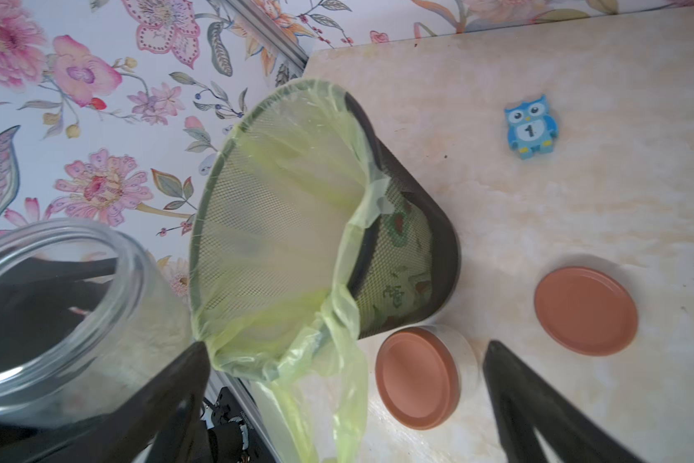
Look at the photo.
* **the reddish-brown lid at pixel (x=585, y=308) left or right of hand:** Right.
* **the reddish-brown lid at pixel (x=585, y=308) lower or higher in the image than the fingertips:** Higher.
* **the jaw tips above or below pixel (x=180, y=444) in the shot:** Above.
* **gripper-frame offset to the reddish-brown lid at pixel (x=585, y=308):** Right by 9.6 inches / down by 5.0 inches / forward by 5.9 inches.
